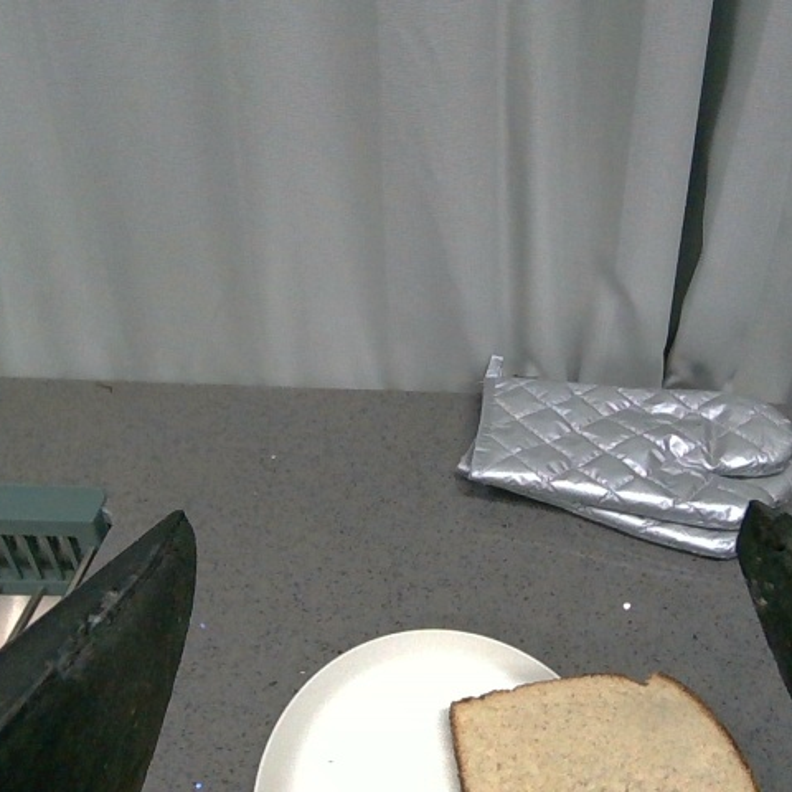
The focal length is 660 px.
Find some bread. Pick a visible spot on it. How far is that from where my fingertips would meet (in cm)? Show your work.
Where the fingertips would meet: at (463, 525), depth ~ 10.2 cm
Bread: at (596, 740), depth ~ 32.6 cm
Ahead = object depth - fingertip depth = 32.6 - 10.2 = 22.4 cm
Right of the fingertips ~ 8.9 cm
Down from the fingertips ~ 14.8 cm
Straight-line distance = sqrt(ahead**2 + right**2 + down**2) = sqrt(22.4**2 + 8.9**2 + 14.8**2) = 28.3 cm
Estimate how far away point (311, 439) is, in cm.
57.8
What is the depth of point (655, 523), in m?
0.48
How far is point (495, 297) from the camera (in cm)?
59.7
